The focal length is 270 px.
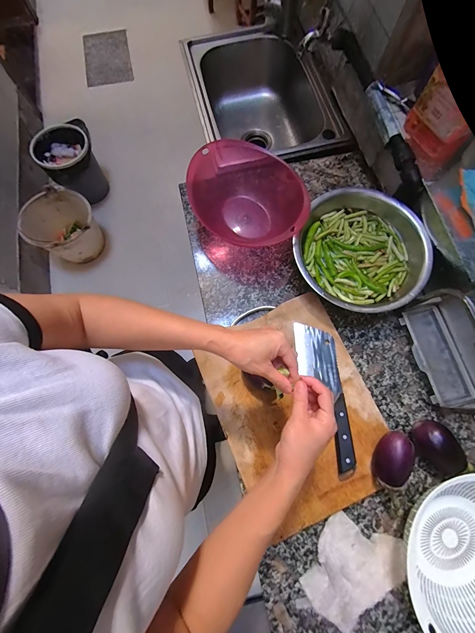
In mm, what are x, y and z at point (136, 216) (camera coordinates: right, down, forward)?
(-551, -542, 1454)

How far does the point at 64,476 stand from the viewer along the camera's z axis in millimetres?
178

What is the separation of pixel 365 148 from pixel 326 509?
32.19 inches

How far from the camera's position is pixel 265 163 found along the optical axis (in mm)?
695

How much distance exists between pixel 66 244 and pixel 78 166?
37.5 cm

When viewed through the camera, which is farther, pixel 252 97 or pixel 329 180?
pixel 252 97

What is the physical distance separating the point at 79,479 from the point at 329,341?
478 millimetres

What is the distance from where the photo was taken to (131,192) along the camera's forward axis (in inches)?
59.06

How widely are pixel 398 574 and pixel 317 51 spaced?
1228mm

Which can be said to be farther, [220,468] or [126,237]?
[126,237]

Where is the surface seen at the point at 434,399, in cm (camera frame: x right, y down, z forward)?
(38.2, 16.1, 52.0)

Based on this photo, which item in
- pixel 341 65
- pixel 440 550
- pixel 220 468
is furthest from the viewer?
pixel 220 468

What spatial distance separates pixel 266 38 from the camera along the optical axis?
838mm

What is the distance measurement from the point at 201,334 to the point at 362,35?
774 millimetres

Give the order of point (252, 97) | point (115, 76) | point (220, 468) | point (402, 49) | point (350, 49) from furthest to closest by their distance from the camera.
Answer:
point (115, 76)
point (220, 468)
point (252, 97)
point (350, 49)
point (402, 49)

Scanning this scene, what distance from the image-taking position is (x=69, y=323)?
0.302 metres

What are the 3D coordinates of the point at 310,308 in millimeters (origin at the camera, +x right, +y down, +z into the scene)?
(158, -18, 582)

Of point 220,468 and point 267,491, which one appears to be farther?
point 220,468

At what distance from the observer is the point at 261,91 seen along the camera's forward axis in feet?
3.069

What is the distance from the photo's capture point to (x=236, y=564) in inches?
11.52

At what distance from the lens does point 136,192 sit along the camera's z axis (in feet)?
4.893

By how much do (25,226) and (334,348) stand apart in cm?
145.6

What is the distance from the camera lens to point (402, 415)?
54.1cm
